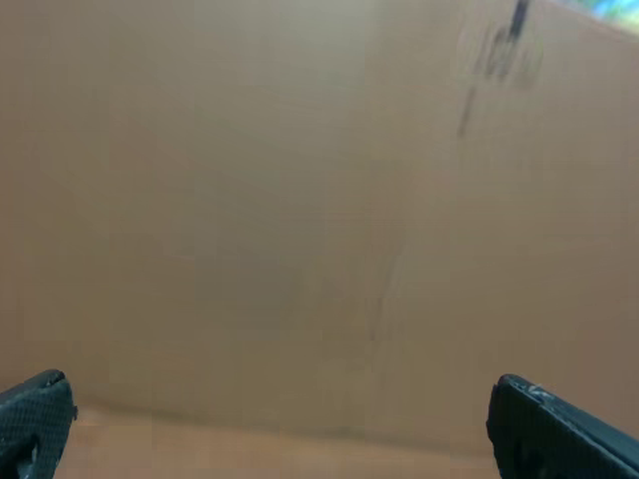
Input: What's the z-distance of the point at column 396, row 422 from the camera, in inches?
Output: Around 29.0 in.
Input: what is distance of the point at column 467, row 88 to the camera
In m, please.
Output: That's 0.678 m.
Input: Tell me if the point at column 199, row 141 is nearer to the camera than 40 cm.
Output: no
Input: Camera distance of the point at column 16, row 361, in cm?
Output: I'd say 55.0 cm.
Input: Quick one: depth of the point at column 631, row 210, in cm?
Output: Maybe 80.7 cm.
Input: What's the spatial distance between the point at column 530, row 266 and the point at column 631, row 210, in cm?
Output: Around 22.0 cm.
